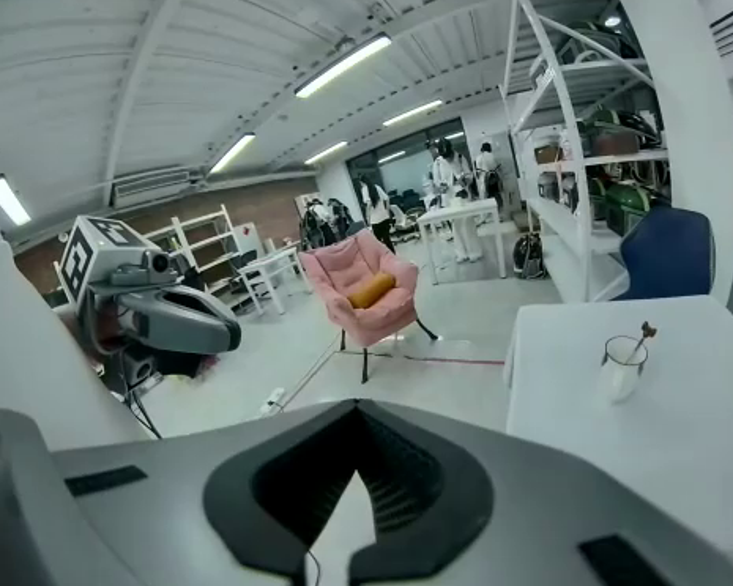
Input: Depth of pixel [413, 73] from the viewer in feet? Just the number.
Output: 9.5
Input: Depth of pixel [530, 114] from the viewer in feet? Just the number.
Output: 4.2
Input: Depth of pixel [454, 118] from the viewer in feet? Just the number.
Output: 14.3
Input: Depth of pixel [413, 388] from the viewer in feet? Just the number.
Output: 4.5
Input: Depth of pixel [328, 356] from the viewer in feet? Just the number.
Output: 6.5
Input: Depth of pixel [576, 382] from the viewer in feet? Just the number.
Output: 1.2
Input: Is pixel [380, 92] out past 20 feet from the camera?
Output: No.
